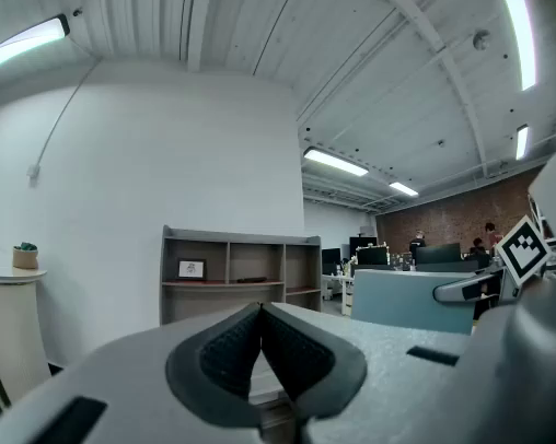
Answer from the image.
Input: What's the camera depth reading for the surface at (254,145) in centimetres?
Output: 109.4 cm
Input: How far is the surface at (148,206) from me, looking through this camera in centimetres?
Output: 72.3 cm
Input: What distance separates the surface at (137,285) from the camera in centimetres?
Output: 62.7 cm
